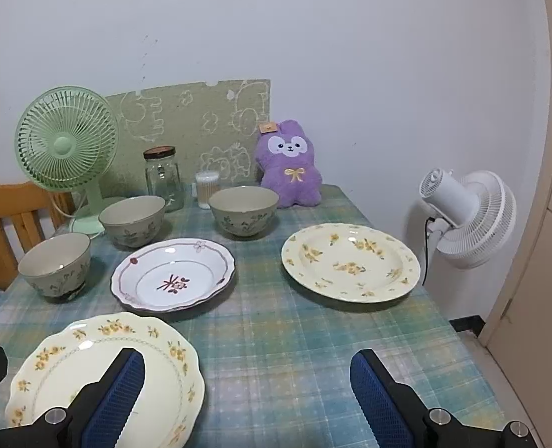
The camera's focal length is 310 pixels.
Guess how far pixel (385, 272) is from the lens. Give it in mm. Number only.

436

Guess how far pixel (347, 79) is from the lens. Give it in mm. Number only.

715

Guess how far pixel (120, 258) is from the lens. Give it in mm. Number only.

488

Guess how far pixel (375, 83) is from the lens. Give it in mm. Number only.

725

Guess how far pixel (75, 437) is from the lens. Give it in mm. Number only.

53

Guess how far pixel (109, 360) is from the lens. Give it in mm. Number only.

276

